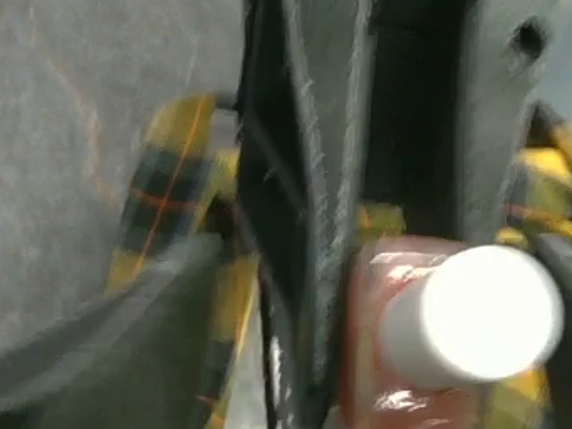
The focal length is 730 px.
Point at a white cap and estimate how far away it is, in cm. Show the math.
Position in the image: (473, 322)
Edges: (449, 259), (490, 381)
Size in pixels = sqrt((490 - 449)**2 + (381 - 259)**2) = 129 px
Actual size ~ 1.4 cm
Distance = focal length * actual size / size in pixels = 730 * 1.4 / 129 = 7.9 cm
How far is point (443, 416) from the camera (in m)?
0.11
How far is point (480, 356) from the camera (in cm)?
8.2
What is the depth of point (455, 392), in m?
0.11
